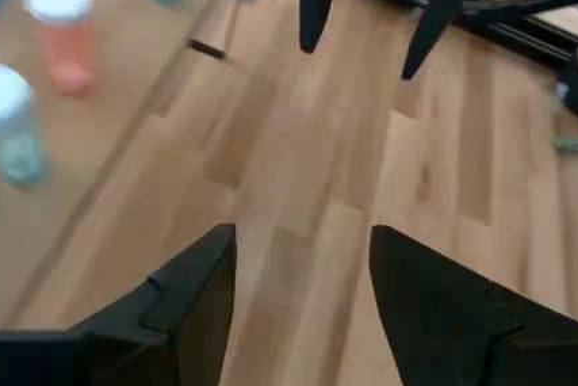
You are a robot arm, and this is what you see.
The vertical direction in the image that takes the gripper toward the pink-orange translucent medicine bottle is up.
The gripper is, relative to the pink-orange translucent medicine bottle in this image, on the right.
